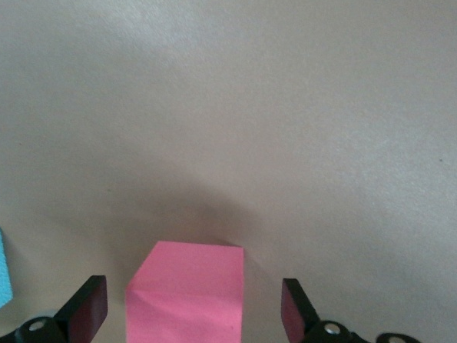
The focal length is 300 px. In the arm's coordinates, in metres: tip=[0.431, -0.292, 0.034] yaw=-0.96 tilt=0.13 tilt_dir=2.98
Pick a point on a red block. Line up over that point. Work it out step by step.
Red block: pixel (188, 299)
Going straight down, the gripper lands at: (194, 292)
Gap right in the image ~ 0.000 m
Gap up in the image ~ 0.006 m, ignoring height (the point only appears below the landing spot because of the viewpoint)
Image right, in the arm's axes = (cos(yaw), sin(yaw)) = (cos(-0.96), sin(-0.96)) = (0.574, -0.819)
Image up, in the arm's axes = (-sin(yaw), cos(yaw)) = (0.819, 0.574)
Move = gap right * image right + gap up * image up = 0.000 * (0.574, -0.819) + 0.006 * (0.819, 0.574) = (0.005, 0.003) m
Target = tip + move = (0.431, -0.292) + (0.005, 0.003) = (0.436, -0.289) m
Length of the move = sqrt(0.005**2 + 0.003**2) = 0.006 m
Lined up before the move (within 0.02 m)? 0.006 < 0.02, so yes
